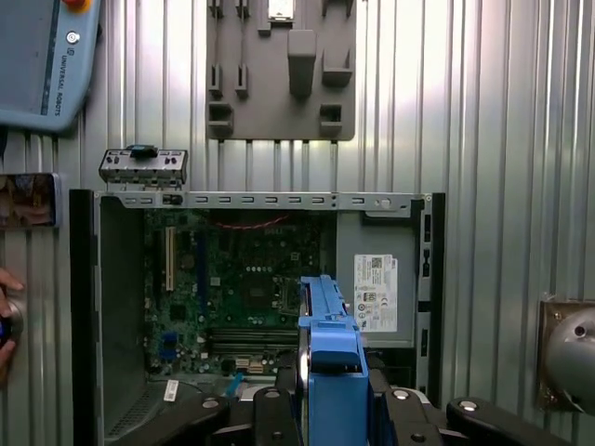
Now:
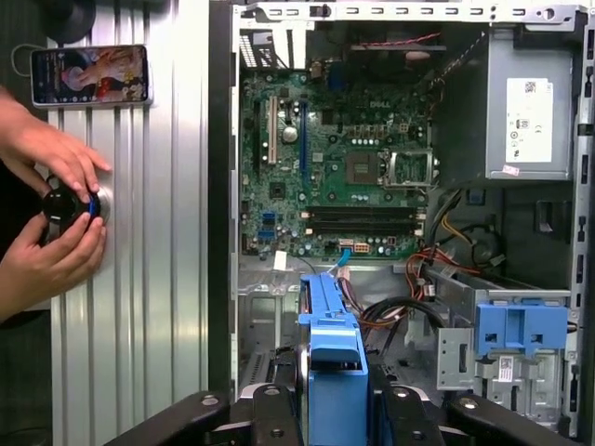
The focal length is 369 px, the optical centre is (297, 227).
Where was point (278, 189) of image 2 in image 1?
[178, 311]
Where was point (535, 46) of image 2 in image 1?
[382, 225]
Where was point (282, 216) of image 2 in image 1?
[182, 337]
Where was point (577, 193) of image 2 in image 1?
[418, 365]
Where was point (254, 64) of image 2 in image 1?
hidden
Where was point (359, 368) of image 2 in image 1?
on the gripper
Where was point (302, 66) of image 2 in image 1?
hidden
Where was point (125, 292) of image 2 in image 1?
[37, 404]
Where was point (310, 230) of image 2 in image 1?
[206, 353]
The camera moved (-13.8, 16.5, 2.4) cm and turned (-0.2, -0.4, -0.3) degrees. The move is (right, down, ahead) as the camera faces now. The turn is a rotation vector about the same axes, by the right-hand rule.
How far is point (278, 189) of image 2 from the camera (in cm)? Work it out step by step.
In image 1: (178, 311)
Lens distortion: small
Without the rotation = (178, 311) rotated by (0.2, 0.4, 0.3) degrees = (180, 309)
Parallax in y = 309 − 189 = 120 px
Pixels from centre = 309 − 227 = 82 px
Depth = (focal length × move down − pixels from centre × move ahead) / parallax = (369 × 16.5 − 82 × 2.4) / 120 = (6088.5 − 196.8) / 120 = 5891.7 / 120 = 49.1 cm
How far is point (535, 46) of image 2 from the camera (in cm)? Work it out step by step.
In image 1: (382, 225)
Lens distortion: small
Without the rotation = (382, 225) rotated by (0.2, 0.4, 0.3) degrees = (385, 224)
Parallax in y = 224 − 46 = 178 px
Pixels from centre = 224 − 227 = -3 px
Depth = (focal length × move down − pixels from centre × move ahead) / parallax = (369 × 16.5 − (-3) × 2.4) / 178 = (6088.5 − (-7.2)) / 178 = 6095.7 / 178 = 34.2 cm
